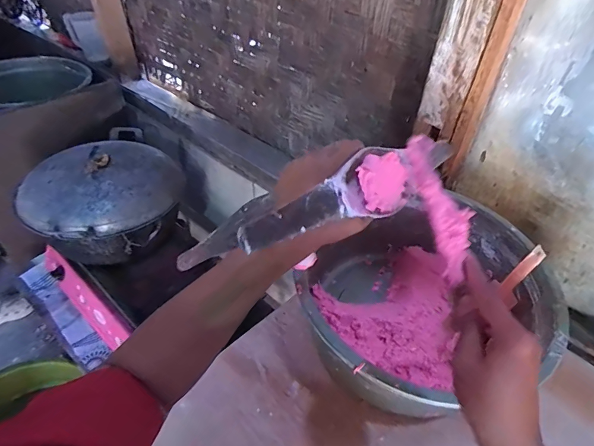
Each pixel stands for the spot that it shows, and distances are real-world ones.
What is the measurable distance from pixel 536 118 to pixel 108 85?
4.850 feet

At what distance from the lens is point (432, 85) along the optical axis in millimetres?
744

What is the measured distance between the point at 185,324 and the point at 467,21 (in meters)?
0.644

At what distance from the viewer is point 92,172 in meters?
1.186

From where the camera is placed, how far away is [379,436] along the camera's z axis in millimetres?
587

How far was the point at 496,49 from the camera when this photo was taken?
63.5 centimetres

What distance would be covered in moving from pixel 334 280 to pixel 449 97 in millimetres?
418

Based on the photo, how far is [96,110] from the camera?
5.328 feet

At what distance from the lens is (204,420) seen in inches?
23.35

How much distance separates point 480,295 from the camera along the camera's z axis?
1.066ft

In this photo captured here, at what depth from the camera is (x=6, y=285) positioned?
207.6 cm

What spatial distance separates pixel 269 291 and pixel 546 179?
1.891ft

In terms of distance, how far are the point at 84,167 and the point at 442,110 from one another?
3.251 ft

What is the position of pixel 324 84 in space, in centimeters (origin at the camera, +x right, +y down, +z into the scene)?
(7.5, -37.5, 106.1)

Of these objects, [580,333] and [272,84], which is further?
[272,84]

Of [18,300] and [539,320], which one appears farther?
[18,300]

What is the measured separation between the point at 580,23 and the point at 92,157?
1.199 m

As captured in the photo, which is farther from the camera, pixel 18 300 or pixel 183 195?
pixel 18 300

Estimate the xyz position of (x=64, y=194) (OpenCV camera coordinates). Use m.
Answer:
(-0.659, -0.080, 1.162)

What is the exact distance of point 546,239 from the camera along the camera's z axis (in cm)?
80.1

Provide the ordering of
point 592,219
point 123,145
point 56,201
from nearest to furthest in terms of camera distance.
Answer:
point 592,219, point 56,201, point 123,145

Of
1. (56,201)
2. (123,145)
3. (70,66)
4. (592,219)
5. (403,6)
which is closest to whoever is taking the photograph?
(592,219)

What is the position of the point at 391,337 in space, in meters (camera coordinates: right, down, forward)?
(0.153, 0.184, 0.626)
